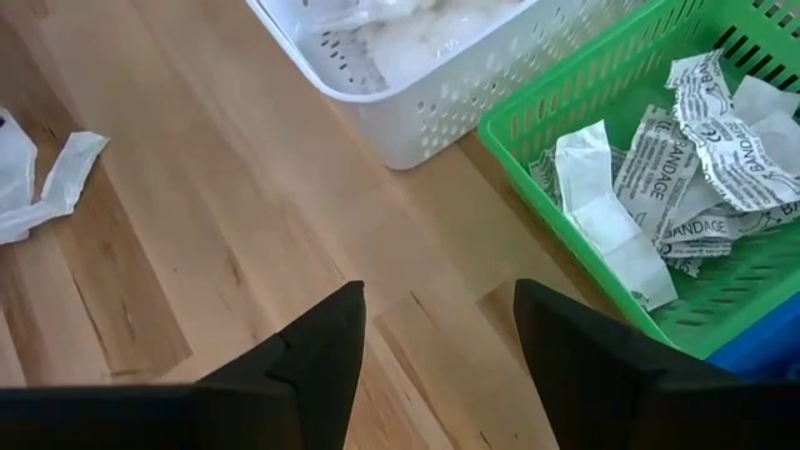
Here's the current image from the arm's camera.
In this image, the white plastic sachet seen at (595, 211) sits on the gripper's right.
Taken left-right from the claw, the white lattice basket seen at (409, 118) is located 10 mm left.
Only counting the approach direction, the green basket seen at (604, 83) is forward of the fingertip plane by 101 mm.
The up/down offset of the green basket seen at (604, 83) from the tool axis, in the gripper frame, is 52 mm up.
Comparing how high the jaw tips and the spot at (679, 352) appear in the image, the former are higher.
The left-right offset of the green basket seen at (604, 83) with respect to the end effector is 79 mm right.
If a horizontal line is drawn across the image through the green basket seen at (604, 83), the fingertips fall below it.
